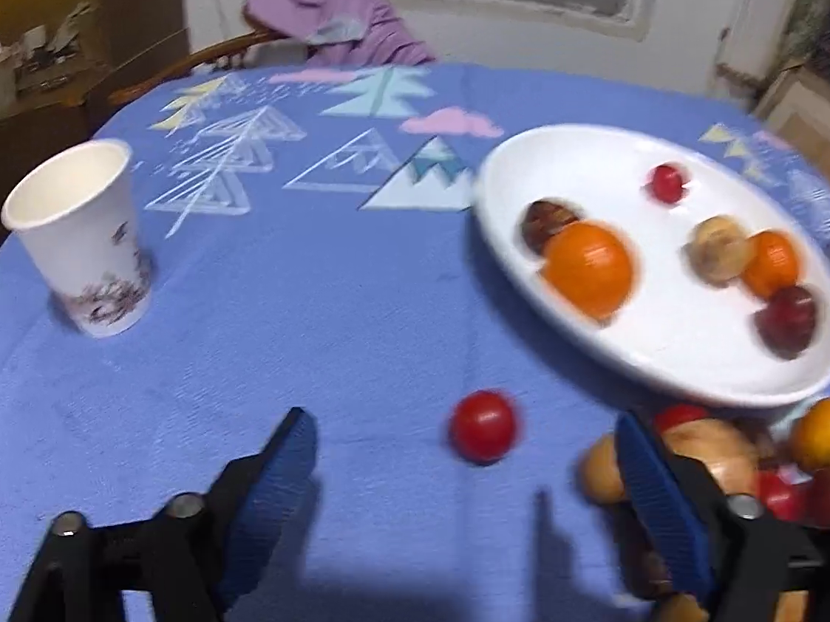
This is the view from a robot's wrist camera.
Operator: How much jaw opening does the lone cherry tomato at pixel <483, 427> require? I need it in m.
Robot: Best guess: 0.027 meters.
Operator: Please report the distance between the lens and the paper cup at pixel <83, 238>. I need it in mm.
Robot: Roughly 146 millimeters.
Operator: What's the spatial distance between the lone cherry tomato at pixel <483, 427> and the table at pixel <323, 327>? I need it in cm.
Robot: It's about 9.7 centimeters.
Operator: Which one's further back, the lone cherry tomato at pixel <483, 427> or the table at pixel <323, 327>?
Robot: The table is deeper.
